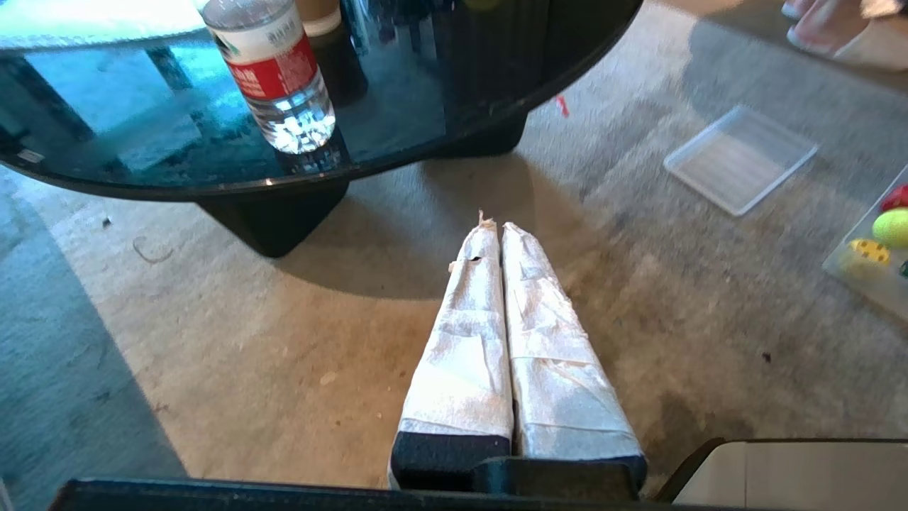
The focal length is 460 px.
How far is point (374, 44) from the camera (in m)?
0.497
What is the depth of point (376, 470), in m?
0.671
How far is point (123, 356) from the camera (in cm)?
79.4
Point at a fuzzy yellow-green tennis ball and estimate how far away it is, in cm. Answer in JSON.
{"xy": [890, 226], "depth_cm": 78.6}
